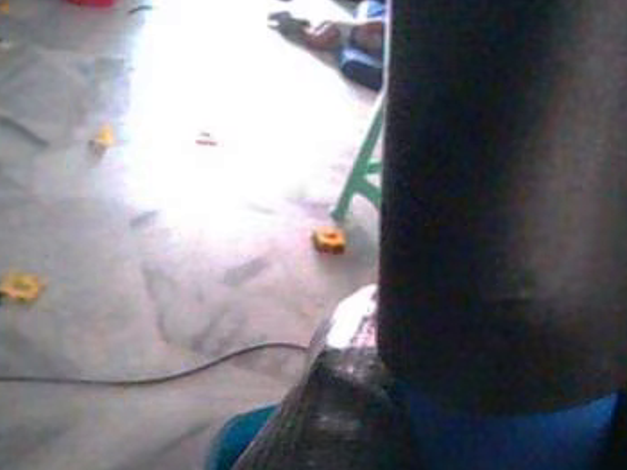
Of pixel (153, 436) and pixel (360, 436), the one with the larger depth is pixel (153, 436).
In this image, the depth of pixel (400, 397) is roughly 0.066 m.
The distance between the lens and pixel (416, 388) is 0.064 m.
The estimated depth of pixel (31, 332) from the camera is 1.300 m.
